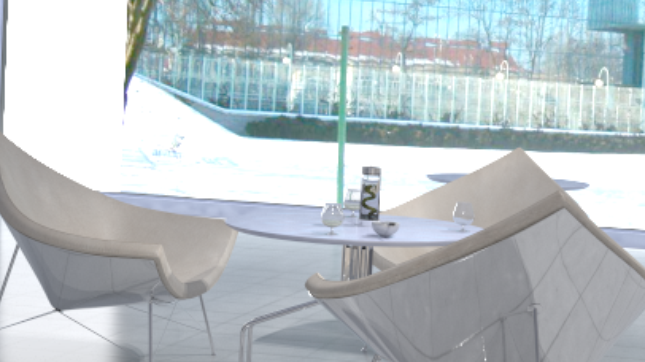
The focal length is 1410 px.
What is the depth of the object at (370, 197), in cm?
443.7
